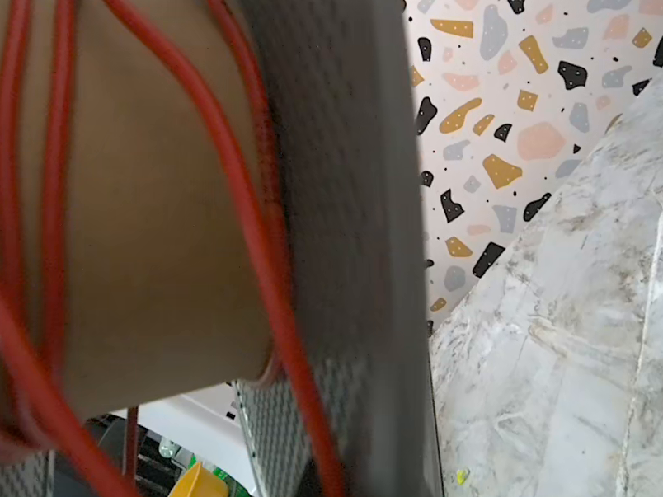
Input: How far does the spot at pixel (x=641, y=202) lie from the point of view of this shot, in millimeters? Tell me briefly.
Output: The estimated depth of the spot at pixel (x=641, y=202) from the camera is 525 mm.
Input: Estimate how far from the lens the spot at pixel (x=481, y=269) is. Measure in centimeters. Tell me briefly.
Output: Relative to the camera, the spot at pixel (x=481, y=269) sits at a depth of 81.9 cm.
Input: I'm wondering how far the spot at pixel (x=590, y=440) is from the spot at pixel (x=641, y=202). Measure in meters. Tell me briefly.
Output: Going straight from the spot at pixel (x=641, y=202) to the spot at pixel (x=590, y=440) covers 0.222 m.
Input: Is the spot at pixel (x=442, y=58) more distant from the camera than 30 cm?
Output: Yep.
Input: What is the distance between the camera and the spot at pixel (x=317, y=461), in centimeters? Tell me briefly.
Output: From the lens, the spot at pixel (x=317, y=461) is about 8.5 cm away.
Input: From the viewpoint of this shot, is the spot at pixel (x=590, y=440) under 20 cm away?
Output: Nope.
